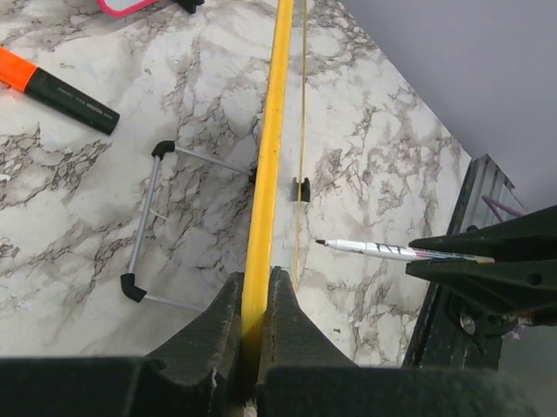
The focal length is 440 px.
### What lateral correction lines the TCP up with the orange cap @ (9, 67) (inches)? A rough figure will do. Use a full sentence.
With respect to the gripper tips, the lateral displacement of the orange cap @ (9, 67) is 8 in left.

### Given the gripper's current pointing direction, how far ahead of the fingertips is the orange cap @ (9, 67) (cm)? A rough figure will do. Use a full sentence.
Ignoring sideways offset, the orange cap @ (9, 67) is ahead of the fingertips along the approach axis by 23 cm.

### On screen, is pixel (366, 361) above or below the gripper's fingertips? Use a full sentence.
Pixel (366, 361) appears below the gripper's fingertips in the picture.

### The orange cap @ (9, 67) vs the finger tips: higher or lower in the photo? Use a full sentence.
In the photo, the orange cap @ (9, 67) appears higher than the finger tips.

